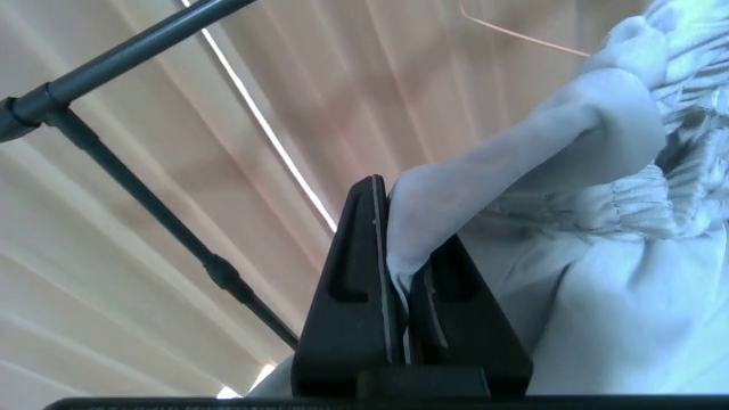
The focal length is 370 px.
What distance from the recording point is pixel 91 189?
711 mm

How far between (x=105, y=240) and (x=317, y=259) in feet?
1.55

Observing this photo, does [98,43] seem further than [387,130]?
No

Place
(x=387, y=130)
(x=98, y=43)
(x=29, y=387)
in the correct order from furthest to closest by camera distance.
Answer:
(x=29, y=387) → (x=387, y=130) → (x=98, y=43)

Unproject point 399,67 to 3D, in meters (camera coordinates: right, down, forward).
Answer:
(0.073, -0.255, 0.691)

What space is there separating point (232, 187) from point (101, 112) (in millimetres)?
262

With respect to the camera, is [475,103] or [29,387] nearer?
[475,103]

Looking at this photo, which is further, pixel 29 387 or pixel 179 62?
pixel 29 387

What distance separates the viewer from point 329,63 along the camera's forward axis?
2.161ft

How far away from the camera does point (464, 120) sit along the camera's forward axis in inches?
30.77

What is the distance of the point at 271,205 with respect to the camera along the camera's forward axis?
0.83 m

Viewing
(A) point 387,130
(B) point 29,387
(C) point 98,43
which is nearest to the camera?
(C) point 98,43

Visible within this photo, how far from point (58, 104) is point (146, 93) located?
33.3 centimetres

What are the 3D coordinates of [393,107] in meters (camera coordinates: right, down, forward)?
(0.065, -0.191, 0.729)

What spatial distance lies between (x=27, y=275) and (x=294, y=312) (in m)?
0.60

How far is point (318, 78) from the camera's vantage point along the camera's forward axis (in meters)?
0.68

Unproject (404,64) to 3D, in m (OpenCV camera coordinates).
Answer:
(0.083, -0.261, 0.689)

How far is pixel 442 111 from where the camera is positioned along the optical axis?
75.7cm

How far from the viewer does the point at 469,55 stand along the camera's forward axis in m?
0.71

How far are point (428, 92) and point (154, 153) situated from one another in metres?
0.53

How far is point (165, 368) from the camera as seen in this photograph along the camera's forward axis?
3.608 feet

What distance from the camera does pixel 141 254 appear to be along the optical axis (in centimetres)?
82.8

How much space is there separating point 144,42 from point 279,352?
1.04 m
